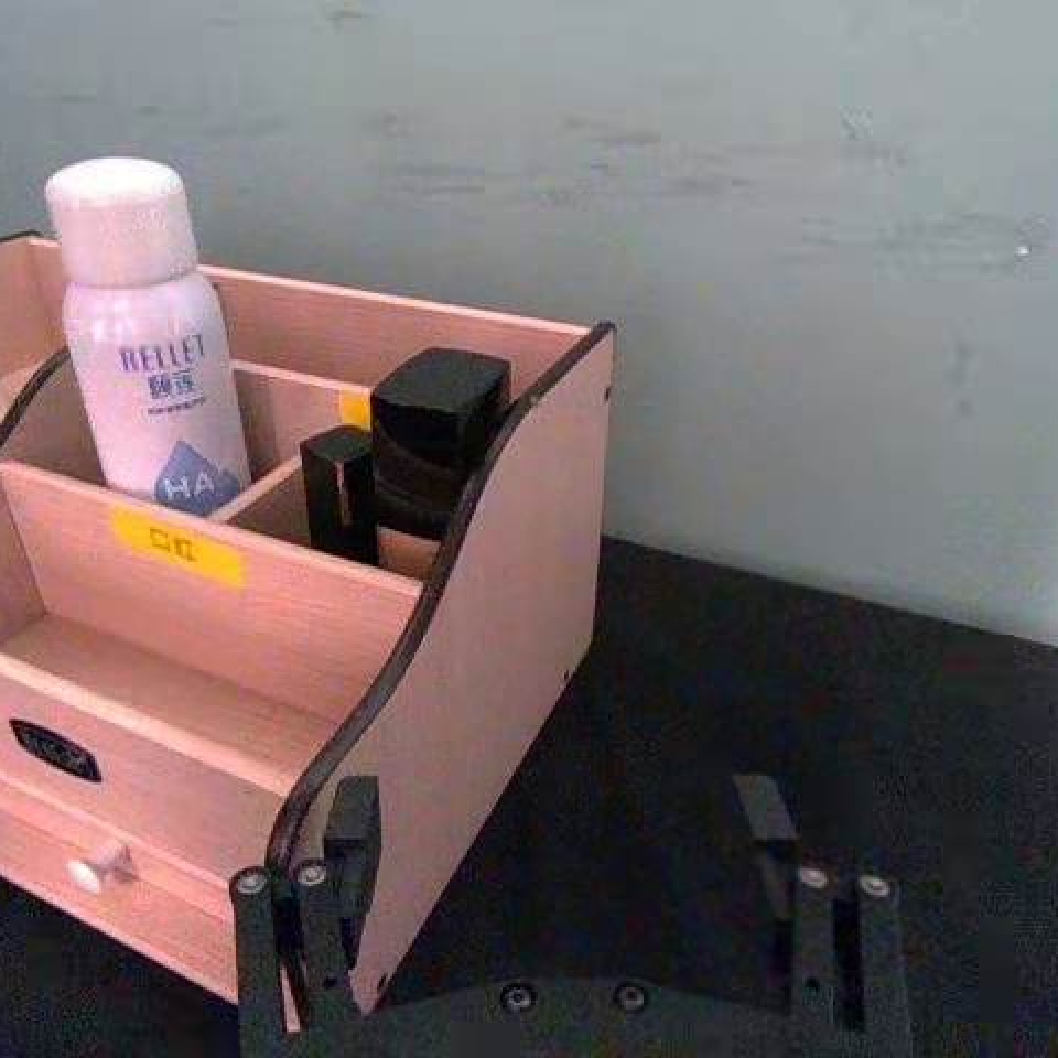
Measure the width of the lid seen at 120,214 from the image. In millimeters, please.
33 millimetres
